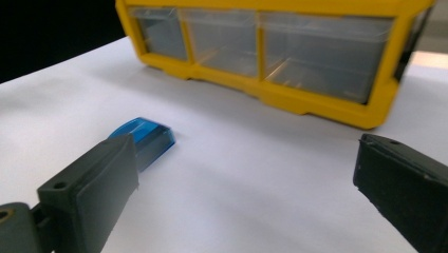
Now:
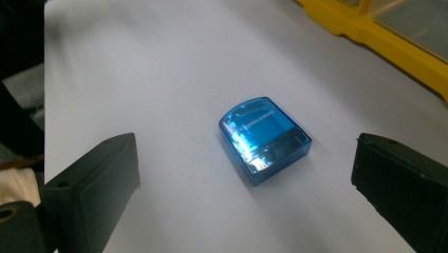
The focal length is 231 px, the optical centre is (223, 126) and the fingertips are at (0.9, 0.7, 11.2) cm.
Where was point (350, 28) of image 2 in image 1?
[189, 72]
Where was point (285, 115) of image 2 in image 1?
[152, 122]
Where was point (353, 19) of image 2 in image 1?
[189, 67]
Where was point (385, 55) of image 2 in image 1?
[213, 81]
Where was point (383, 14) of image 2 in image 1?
[202, 60]
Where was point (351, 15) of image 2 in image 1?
[187, 65]
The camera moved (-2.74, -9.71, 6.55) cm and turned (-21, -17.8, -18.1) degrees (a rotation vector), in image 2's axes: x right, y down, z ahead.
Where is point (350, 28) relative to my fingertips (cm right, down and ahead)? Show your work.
Match in image 1: (189, 72)
Lens distortion: small
Without the rotation = (189, 72) rotated by (21, 17.8, 18.1) degrees = (299, -29)
Parallax in y = -29 - 28 = -57 px
Pixels from centre = -29 - 126 = -155 px
Depth = (focal length × move down - pixels from centre × move ahead) / parallax = (231 × (-9.71) - (-155) × 6.55) / (-57) = (-2243.01 - (-1015.25)) / (-57) = -1227.76 / (-57) = 21.5 cm
Right of the camera ≈ 12.0 cm
Down from the camera ≈ -9.2 cm
Offset = (right, down, depth) - fingertips = (12.0, -9.2, 21.5) - (0.9, 0.7, 11.2) = (11.1, -9.9, 10.3) cm
Between the fingers? no
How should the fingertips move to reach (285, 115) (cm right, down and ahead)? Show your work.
Match in image 1: (152, 122)
Lens distortion: small
Without the rotation = (152, 122) rotated by (21, 17.8, 18.1) degrees = (241, 24)
Parallax in y = 24 - 115 = -91 px
Pixels from centre = 24 - 126 = -102 px
Depth = (focal length × move down - pixels from centre × move ahead) / parallax = (231 × (-9.71) - (-102) × 6.55) / (-91) = (-2243.01 - (-668.1)) / (-91) = -1574.91 / (-91) = 17.3 cm
Right of the camera = (x - centre x) × depth / focal length = (285 - 223) × 17.3 / 231 = 4.6 cm
Down from the camera = (y - centre y) × depth / focal length = (115 - 126) × 17.3 / 231 = -0.8 cm
Offset = (right, down, depth) - fingertips = (4.6, -0.8, 17.3) - (0.9, 0.7, 11.2) = (3.7, -1.5, 6.1) cm
Between the fingers? no
